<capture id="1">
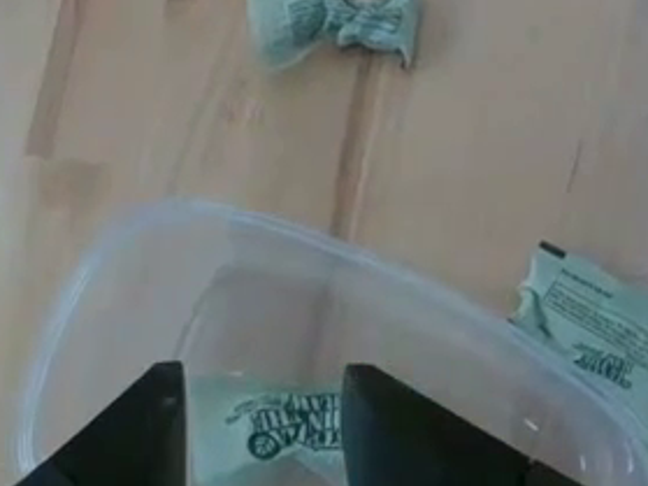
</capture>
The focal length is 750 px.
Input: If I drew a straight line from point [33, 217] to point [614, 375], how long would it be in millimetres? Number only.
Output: 183
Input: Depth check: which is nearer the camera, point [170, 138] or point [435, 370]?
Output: point [435, 370]
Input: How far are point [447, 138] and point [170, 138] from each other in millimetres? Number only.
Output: 86
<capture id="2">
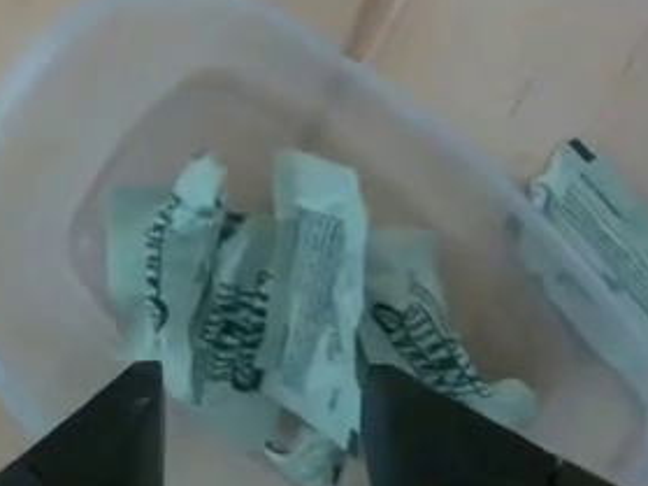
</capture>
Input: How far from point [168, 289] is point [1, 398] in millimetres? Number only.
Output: 67
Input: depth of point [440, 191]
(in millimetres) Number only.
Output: 187
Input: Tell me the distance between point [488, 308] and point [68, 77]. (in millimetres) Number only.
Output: 119
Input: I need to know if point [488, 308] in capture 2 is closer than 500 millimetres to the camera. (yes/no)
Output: Yes.
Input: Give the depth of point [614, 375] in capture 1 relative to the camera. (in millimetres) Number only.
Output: 191
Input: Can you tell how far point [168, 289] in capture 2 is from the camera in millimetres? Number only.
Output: 166
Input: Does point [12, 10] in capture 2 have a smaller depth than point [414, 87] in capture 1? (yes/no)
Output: Yes.
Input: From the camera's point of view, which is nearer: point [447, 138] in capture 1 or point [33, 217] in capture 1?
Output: point [447, 138] in capture 1
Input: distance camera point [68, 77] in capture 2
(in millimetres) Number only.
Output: 187
